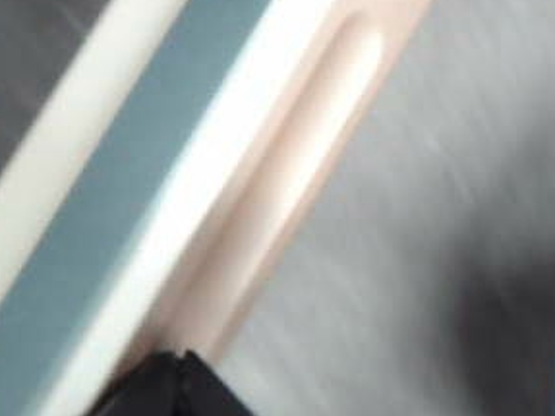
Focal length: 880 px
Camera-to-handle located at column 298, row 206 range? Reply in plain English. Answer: The distance from the camera to the handle located at column 298, row 206 is 14.4 centimeters.
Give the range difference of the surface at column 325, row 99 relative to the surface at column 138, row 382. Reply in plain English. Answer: Along the optical axis, the surface at column 325, row 99 is offset behind the surface at column 138, row 382 by 2.5 centimeters.
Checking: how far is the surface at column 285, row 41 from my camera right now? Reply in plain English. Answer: The distance between the lens and the surface at column 285, row 41 is 11.2 centimeters.
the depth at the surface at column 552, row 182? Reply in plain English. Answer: From the lens, the surface at column 552, row 182 is about 26.4 centimeters away.
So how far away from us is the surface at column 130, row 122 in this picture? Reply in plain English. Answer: In camera coordinates, the surface at column 130, row 122 has a depth of 11.5 centimeters.
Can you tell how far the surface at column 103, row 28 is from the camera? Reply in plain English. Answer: Looking through the camera, the surface at column 103, row 28 is about 11.9 centimeters away.
